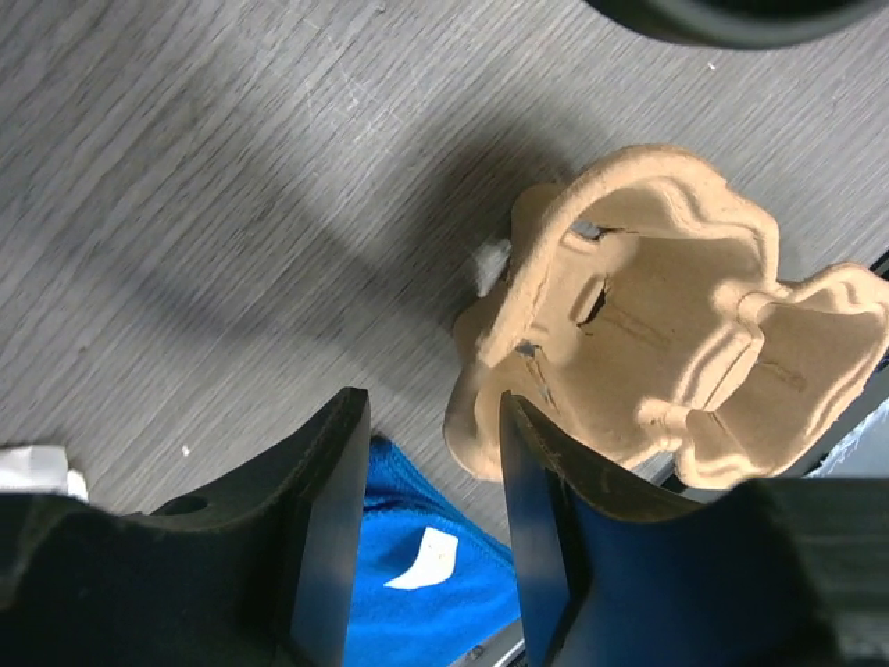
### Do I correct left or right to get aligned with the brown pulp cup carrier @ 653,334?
Right, no doubt.

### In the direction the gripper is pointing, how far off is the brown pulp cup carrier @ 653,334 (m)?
0.040 meters.

